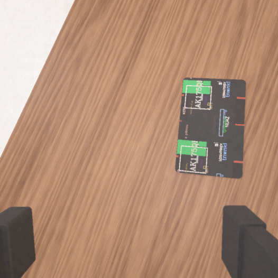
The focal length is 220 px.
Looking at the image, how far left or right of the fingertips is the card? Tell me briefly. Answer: Estimate: 0.062m right.
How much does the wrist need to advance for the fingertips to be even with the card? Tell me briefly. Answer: That'd be 0.099m.
